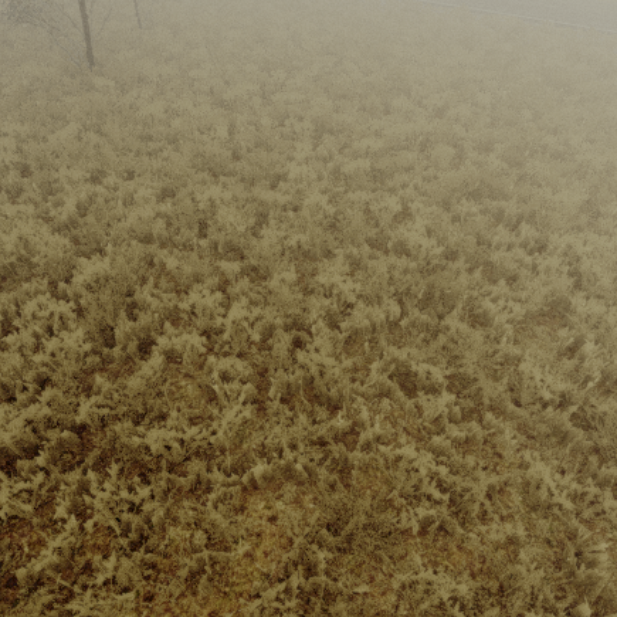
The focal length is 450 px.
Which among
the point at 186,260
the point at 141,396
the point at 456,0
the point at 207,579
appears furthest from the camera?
the point at 456,0

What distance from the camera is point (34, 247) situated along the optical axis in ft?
21.8

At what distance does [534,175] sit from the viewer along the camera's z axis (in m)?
9.28

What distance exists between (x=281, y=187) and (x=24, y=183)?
4843 millimetres

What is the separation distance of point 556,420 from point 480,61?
13.2 metres

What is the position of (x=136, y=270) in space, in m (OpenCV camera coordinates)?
(-2.46, -0.58, 6.43)

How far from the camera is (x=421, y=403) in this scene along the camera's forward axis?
5.19 metres

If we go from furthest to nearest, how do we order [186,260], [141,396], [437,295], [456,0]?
[456,0] > [186,260] > [437,295] > [141,396]

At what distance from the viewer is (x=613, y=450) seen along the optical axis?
4.71 m

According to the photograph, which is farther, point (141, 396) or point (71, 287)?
point (71, 287)

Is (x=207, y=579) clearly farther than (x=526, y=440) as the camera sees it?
No

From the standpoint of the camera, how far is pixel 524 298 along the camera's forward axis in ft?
21.3

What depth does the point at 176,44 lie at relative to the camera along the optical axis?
45.6 ft

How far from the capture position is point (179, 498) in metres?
4.65

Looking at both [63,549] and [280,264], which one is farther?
[280,264]

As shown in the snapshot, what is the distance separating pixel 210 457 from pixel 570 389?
409 centimetres

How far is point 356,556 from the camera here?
4.37 metres

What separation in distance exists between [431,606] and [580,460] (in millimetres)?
2285

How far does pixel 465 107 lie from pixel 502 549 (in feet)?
33.2

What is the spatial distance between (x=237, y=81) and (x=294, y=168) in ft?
18.4

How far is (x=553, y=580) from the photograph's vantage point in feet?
14.2

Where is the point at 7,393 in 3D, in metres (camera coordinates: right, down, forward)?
(-3.42, 0.94, 5.22)

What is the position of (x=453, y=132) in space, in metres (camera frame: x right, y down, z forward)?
(3.17, -3.89, 9.64)
